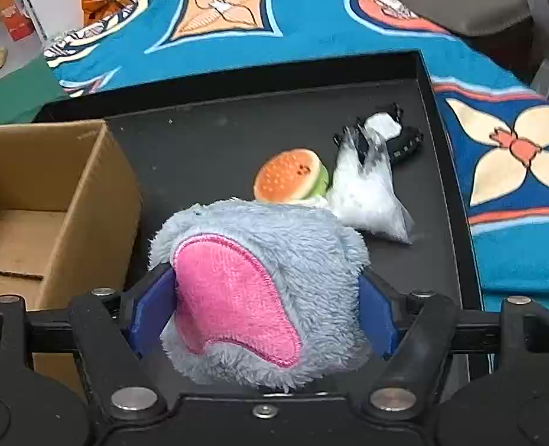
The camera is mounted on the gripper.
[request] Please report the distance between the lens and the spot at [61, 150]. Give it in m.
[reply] 0.281 m
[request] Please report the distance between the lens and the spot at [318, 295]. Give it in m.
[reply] 0.121 m
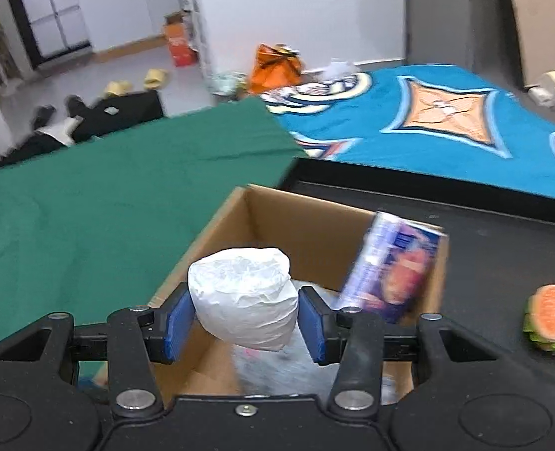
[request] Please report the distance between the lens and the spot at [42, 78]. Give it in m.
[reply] 2.302 m
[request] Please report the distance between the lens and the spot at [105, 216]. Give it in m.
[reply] 0.421 m
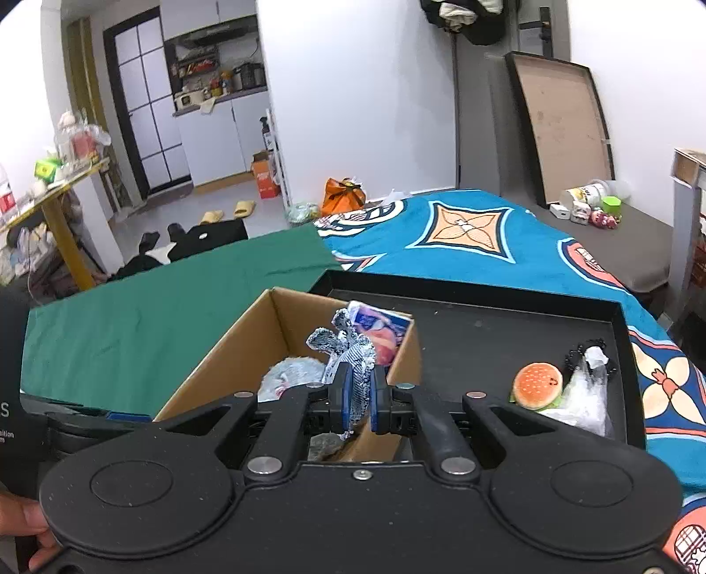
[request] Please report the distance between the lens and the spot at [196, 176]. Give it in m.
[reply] 2.349 m
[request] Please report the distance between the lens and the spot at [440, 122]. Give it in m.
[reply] 1.468 m
